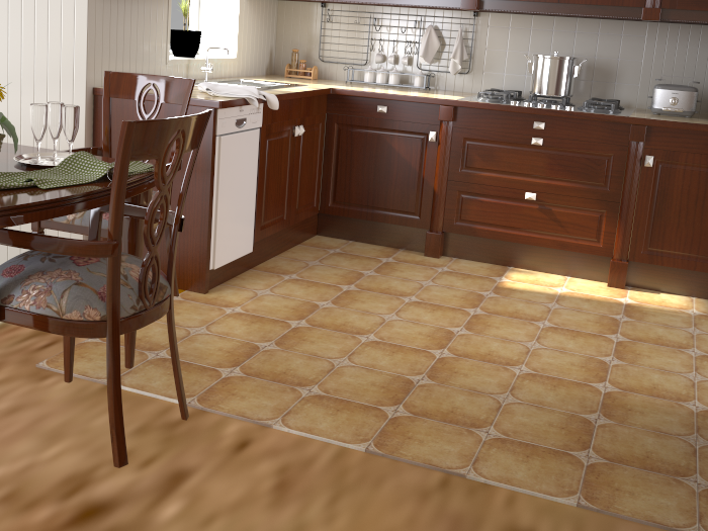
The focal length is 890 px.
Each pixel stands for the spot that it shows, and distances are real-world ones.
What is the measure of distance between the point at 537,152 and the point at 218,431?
244cm

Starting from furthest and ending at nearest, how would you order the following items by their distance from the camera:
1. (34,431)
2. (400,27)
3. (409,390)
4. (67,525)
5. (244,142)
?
(400,27) → (244,142) → (409,390) → (34,431) → (67,525)

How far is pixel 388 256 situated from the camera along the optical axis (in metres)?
4.58

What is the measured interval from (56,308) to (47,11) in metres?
2.11

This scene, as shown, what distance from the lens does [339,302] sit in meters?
3.77

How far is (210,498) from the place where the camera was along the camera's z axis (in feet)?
7.28

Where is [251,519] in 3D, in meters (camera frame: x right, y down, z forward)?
(-0.24, 0.60, 2.15)

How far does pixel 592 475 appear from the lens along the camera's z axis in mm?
2506

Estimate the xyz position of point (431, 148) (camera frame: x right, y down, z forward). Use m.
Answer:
(0.39, -0.60, 4.55)

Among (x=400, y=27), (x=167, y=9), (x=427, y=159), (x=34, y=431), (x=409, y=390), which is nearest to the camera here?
(x=34, y=431)

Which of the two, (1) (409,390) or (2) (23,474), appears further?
(1) (409,390)

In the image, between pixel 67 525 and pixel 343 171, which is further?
pixel 343 171

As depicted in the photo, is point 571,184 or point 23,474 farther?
point 571,184

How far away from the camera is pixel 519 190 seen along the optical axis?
4.45 metres

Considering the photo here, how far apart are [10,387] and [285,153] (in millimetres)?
1948

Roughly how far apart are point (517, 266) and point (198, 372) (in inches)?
83.8

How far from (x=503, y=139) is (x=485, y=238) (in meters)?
0.51

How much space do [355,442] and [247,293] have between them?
136cm

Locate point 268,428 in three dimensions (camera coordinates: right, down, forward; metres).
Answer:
(-0.25, 0.47, 2.61)

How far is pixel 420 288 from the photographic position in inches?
160

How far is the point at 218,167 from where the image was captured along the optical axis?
3.63 metres

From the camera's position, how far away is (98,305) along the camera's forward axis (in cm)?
185

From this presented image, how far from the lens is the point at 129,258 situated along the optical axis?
2032 millimetres
